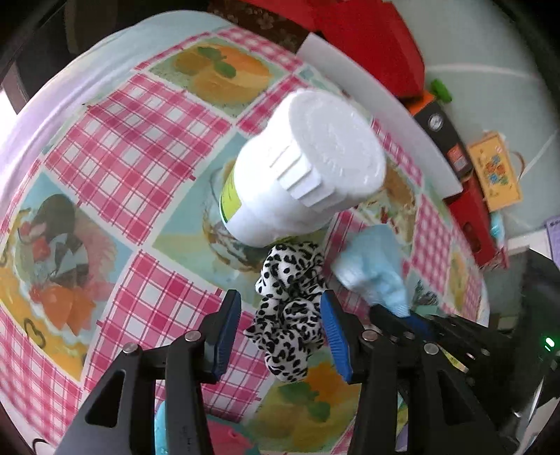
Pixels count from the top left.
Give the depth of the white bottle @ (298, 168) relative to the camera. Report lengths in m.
around 0.065 m

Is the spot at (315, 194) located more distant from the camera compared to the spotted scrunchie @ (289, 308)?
no

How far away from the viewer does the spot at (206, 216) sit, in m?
around 0.144 m

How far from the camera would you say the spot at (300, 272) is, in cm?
around 13.2 cm

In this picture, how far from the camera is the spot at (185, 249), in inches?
around 5.3 in

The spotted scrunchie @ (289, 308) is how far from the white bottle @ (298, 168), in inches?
around 3.6 in

